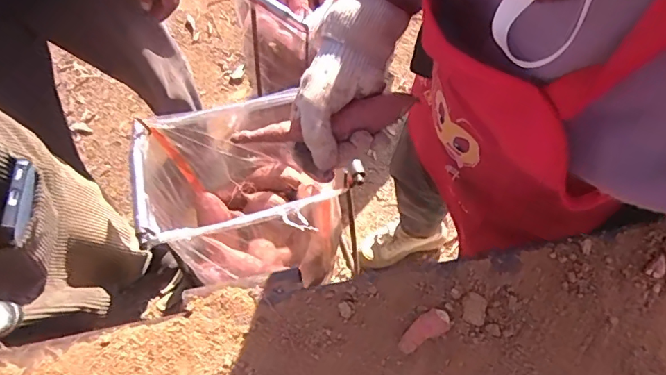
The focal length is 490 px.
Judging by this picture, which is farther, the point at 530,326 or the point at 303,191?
the point at 303,191

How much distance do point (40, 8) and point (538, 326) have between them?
884mm

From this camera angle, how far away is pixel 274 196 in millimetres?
936

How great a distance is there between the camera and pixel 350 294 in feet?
1.259

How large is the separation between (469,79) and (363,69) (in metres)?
0.126

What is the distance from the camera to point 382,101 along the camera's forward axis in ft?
1.500

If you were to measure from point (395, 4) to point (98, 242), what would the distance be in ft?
1.816

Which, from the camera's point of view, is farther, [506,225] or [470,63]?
[506,225]

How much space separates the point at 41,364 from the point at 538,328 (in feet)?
1.265

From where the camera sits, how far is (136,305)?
3.953 feet

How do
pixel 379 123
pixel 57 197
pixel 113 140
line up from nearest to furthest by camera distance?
pixel 379 123
pixel 57 197
pixel 113 140

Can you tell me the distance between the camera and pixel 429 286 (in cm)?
37.8

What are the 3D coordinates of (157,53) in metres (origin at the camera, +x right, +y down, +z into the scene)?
(-0.352, -0.270, 0.991)

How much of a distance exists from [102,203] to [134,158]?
0.119 m

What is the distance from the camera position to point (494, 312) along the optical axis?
364mm

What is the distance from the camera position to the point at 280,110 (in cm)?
79.1

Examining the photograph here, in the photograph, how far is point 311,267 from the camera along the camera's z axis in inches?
34.84

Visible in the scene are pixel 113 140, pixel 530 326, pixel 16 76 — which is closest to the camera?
pixel 530 326

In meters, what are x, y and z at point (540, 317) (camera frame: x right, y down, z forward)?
(0.149, 0.093, 0.353)

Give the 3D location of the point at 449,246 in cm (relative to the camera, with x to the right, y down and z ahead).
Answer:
(30.9, 15.7, 130.3)

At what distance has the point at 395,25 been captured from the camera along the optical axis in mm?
443

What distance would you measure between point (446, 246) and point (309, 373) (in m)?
0.989

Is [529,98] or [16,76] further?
[16,76]
